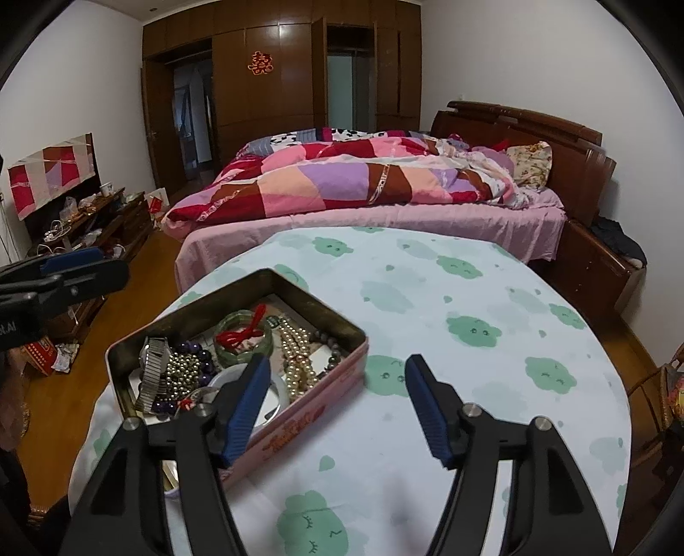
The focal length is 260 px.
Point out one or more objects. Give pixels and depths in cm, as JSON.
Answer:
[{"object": "tin", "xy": [325, 402], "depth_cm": 18.9}]

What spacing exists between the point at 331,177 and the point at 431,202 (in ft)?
1.351

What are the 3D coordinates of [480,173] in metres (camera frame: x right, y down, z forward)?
(0.756, -0.611, 1.094)

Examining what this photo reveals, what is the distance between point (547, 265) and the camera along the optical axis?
119.2 centimetres

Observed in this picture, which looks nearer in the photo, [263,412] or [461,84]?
[263,412]

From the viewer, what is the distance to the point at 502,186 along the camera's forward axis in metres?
0.994

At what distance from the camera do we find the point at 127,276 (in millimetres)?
115

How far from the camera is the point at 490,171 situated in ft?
3.583

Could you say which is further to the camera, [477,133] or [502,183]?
[477,133]

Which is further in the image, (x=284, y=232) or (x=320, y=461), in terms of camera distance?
(x=284, y=232)

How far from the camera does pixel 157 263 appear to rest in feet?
5.144

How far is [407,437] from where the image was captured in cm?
17.8

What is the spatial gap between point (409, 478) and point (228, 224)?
0.868m

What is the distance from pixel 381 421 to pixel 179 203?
98.2 centimetres

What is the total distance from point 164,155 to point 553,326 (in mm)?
3972

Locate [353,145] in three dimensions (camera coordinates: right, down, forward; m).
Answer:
(0.094, -0.696, 1.105)

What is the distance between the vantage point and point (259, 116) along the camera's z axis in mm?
2550

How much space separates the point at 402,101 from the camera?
2667 millimetres
